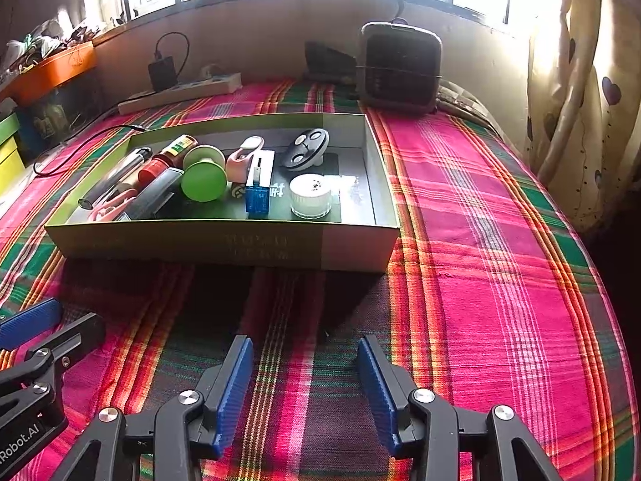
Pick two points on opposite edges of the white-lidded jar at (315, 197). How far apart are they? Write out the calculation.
Physical size ≈ 2.6 cm
Endpoints: (290, 197), (331, 197)
Size in pixels = 331 - 290 = 41 px
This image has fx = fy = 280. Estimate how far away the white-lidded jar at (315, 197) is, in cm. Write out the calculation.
Depth = focal length · physical size / size in pixels = 280 · 2.6 / 41 = 17.8 cm
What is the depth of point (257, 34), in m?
0.401
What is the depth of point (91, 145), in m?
0.331
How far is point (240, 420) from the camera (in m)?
0.107
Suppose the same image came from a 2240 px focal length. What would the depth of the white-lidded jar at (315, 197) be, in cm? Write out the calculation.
Depth = focal length · physical size / size in pixels = 2240 · 2.6 / 41 = 142.0 cm
